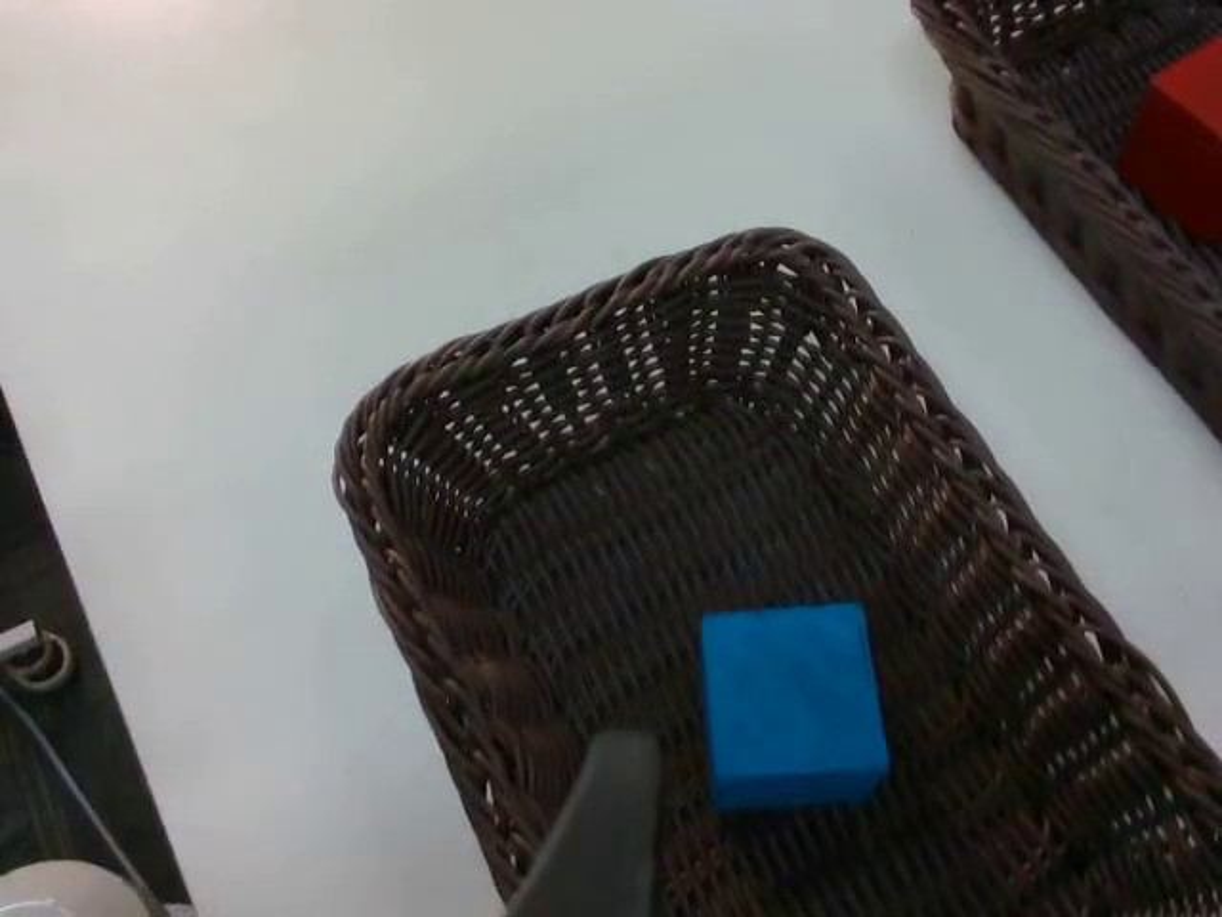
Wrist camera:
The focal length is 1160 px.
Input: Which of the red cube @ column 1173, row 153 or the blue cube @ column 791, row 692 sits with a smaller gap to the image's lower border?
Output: the blue cube
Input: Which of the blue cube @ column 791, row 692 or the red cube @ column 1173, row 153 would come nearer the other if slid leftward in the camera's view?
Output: the red cube
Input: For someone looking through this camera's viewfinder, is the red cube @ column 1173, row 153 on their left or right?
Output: right
